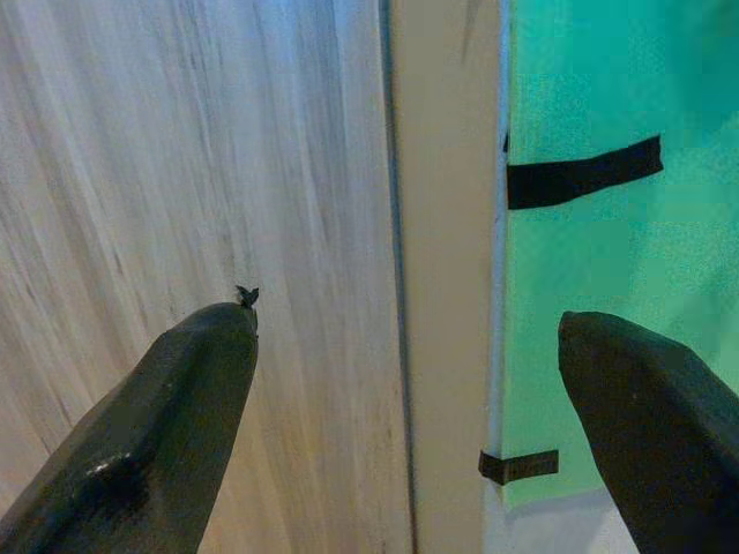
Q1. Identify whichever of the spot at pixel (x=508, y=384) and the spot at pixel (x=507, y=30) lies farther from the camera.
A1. the spot at pixel (x=508, y=384)

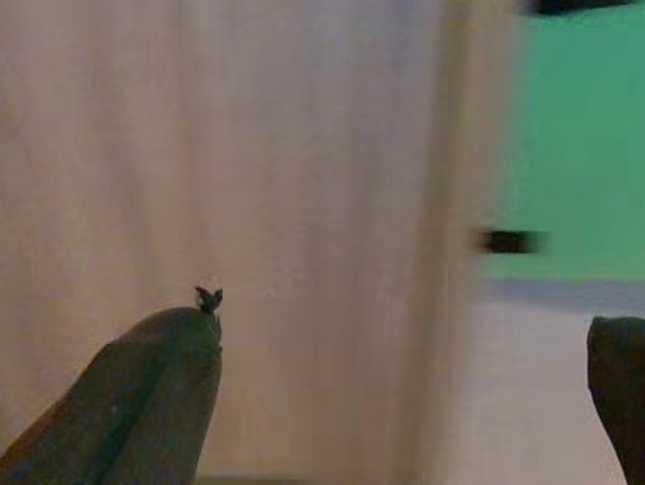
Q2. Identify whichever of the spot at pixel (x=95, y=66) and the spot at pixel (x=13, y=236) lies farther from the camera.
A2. the spot at pixel (x=13, y=236)

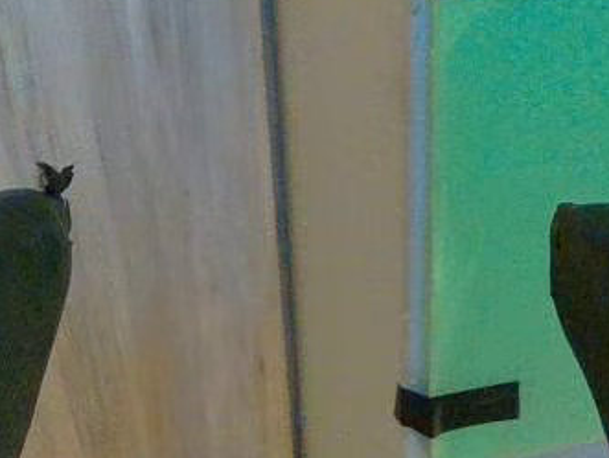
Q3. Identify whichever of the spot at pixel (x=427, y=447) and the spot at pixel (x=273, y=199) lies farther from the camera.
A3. the spot at pixel (x=273, y=199)

